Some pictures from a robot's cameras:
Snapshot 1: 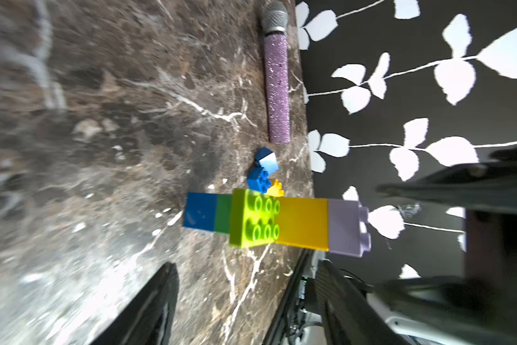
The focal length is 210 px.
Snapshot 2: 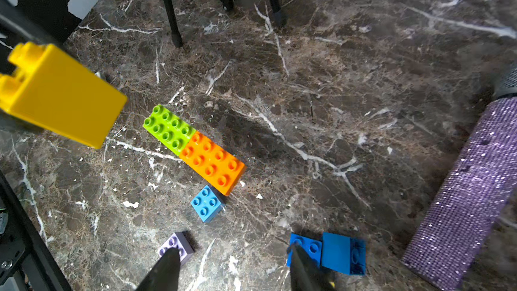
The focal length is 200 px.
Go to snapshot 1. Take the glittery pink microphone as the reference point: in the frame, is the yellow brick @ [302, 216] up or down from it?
down

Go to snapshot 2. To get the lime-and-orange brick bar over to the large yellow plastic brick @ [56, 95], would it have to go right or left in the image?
left

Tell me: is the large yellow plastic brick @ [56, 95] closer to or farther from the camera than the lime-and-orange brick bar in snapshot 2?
closer

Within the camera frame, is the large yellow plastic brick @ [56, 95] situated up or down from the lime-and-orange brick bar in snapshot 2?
up

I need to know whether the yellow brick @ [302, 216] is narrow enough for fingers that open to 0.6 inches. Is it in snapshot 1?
no

